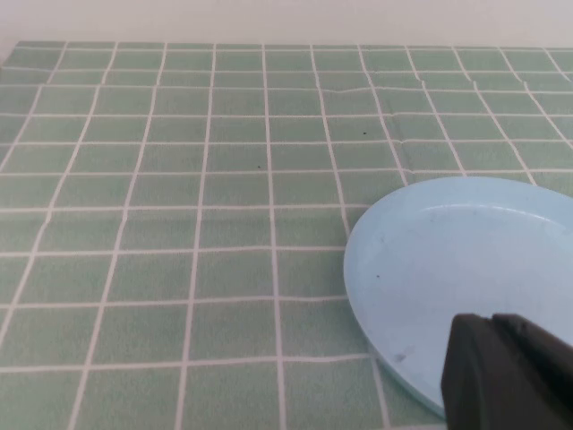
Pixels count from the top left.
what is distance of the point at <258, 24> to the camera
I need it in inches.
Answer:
Somewhere near 20.7 in.
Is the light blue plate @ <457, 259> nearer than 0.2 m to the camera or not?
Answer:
No
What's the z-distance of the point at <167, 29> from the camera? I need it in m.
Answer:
That's 0.526 m.
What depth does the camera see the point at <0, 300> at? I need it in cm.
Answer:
Looks like 30.9 cm.
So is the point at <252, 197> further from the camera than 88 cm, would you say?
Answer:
No
